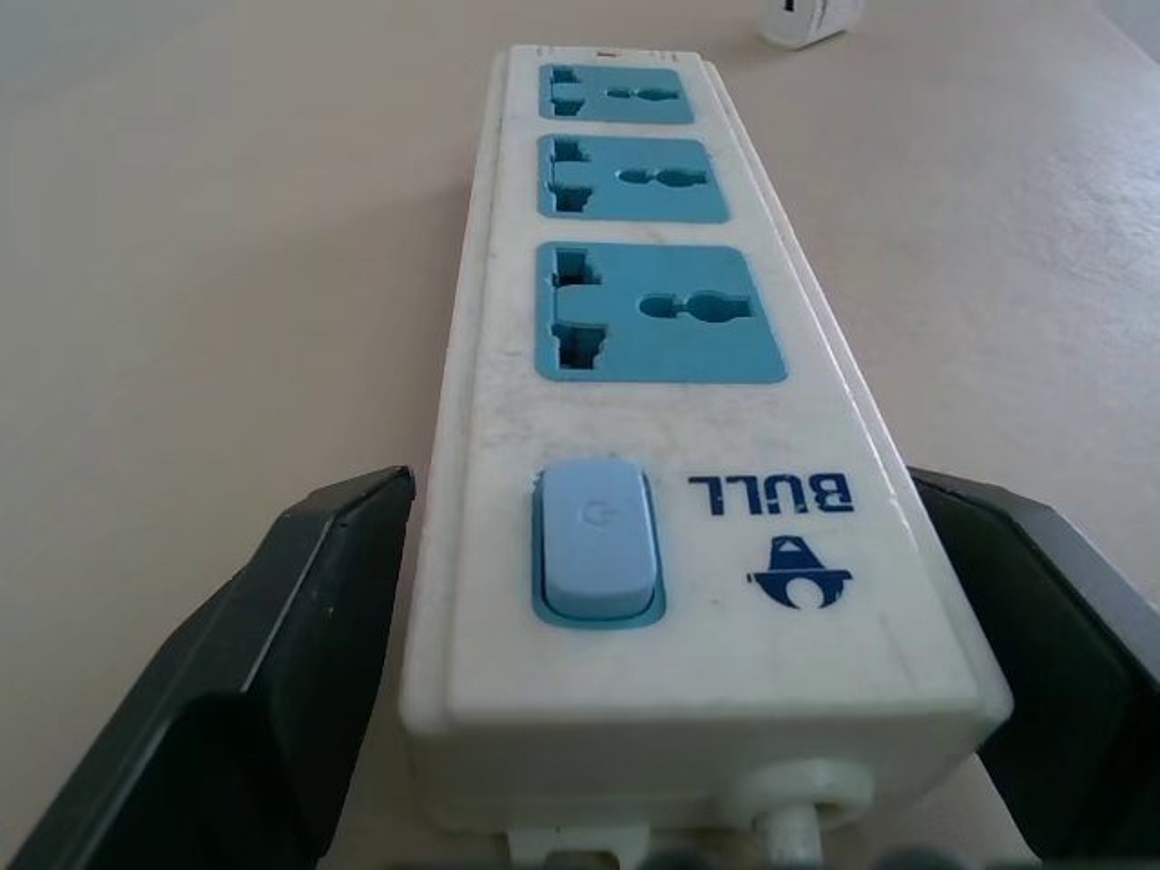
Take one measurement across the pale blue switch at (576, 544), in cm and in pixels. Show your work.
Real span ≈ 1.2 cm
Edge pixels: (531, 546), (656, 541)
Apparent span = √((656 − 531)² + (546 − 541)²) = 125 px
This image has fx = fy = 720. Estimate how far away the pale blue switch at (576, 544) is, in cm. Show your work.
Distance = focal length × real span ÷ apparent span = 720 × 1.2 ÷ 125 = 6.9 cm
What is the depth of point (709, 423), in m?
0.08
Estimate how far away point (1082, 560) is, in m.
0.07
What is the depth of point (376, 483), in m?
0.09
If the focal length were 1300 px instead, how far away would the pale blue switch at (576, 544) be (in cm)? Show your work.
Distance = focal length × real span ÷ apparent span = 1300 × 1.2 ÷ 125 = 12.5 cm
